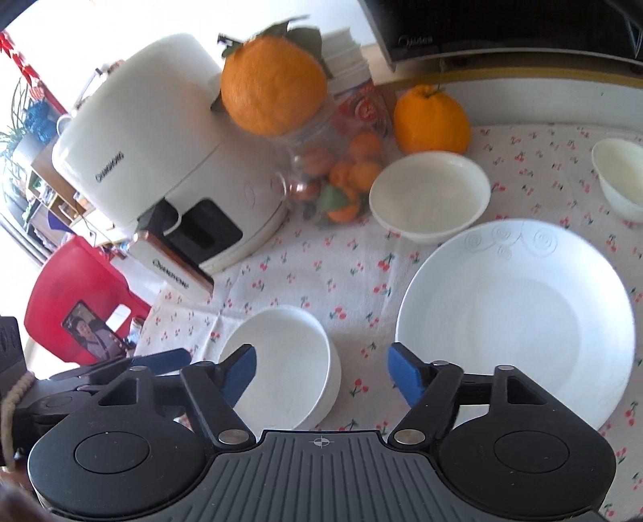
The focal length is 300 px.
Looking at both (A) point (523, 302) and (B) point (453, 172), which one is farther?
(B) point (453, 172)

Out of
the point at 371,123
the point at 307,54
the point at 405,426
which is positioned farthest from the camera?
the point at 371,123

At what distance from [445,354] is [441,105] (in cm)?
25.3

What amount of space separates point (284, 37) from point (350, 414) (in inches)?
13.23

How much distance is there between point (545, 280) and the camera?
0.19 m

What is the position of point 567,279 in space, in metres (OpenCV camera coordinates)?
(0.193, 0.001, 0.180)

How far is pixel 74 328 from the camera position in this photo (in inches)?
15.86

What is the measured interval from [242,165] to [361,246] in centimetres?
16.4

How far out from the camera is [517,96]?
0.29 m

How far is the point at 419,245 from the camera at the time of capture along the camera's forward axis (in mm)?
283

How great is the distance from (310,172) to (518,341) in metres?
0.25

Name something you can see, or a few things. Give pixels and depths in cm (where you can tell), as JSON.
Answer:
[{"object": "medium white bowl", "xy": [430, 195], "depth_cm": 29.8}, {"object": "small white bowl", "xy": [621, 177]}, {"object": "white air fryer", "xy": [161, 173], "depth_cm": 27.0}]

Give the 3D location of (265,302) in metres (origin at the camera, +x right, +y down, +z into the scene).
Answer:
(-0.065, 0.028, 0.334)

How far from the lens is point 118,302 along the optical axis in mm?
496

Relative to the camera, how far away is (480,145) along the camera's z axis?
12.56 inches

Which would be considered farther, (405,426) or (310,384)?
(310,384)

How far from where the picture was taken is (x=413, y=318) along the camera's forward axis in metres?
0.20

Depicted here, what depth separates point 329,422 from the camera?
8.93 inches
